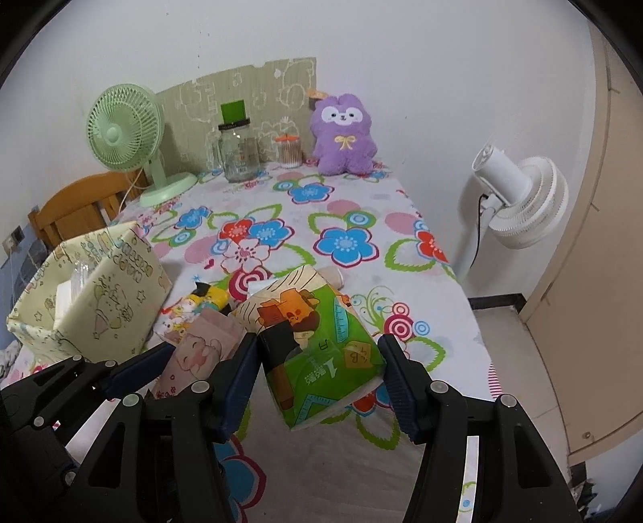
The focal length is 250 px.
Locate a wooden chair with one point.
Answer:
[76,205]

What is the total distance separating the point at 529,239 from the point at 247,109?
0.76 metres

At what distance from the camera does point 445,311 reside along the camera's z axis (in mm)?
219

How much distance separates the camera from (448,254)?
81.4 cm

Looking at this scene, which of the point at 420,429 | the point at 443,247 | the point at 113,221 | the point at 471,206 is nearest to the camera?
the point at 420,429

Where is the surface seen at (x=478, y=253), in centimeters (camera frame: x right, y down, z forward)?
(62.5, -8.9, 82.4)

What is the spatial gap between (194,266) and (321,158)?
34.3 centimetres

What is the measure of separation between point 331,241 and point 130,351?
10.34 inches

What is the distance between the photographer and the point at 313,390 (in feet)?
0.32

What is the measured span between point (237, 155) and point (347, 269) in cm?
37.2

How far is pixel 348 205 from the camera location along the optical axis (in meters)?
0.38

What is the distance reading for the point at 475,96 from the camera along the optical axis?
44.1 cm

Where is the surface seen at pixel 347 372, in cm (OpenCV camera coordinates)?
(1.2, 4.0, 9.8)

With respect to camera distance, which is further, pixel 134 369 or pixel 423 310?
pixel 423 310

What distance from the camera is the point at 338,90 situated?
1.574 feet

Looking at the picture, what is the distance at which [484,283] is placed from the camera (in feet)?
3.06

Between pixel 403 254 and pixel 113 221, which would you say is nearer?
pixel 403 254

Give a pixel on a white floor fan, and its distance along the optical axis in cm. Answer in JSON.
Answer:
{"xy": [522, 201], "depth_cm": 43.7}

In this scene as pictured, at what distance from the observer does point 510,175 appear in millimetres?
424

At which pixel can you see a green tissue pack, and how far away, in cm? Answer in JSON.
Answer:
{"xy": [318, 350], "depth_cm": 10.7}
